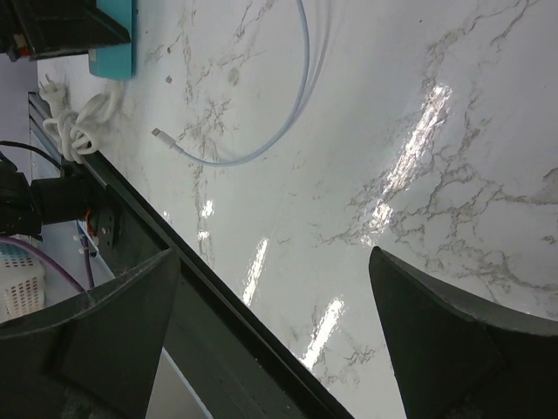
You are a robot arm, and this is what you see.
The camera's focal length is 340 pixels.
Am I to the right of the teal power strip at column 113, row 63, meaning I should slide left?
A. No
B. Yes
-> B
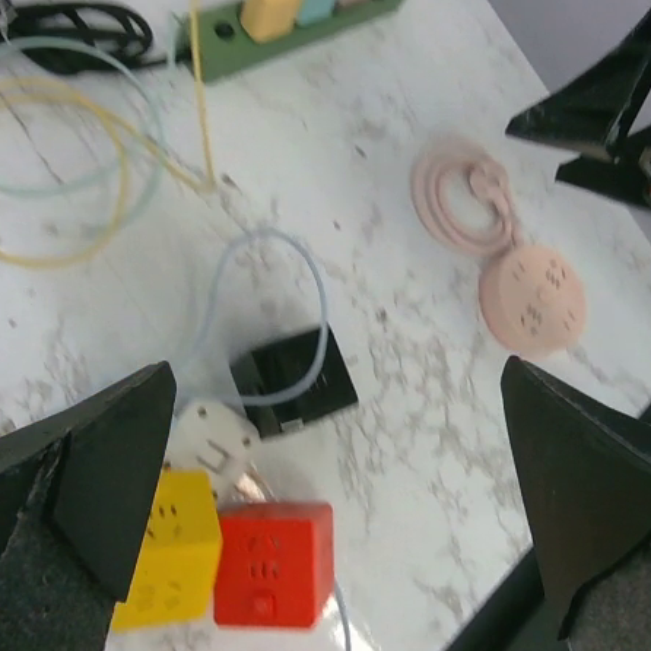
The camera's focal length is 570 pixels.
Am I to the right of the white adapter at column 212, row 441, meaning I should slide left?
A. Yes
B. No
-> A
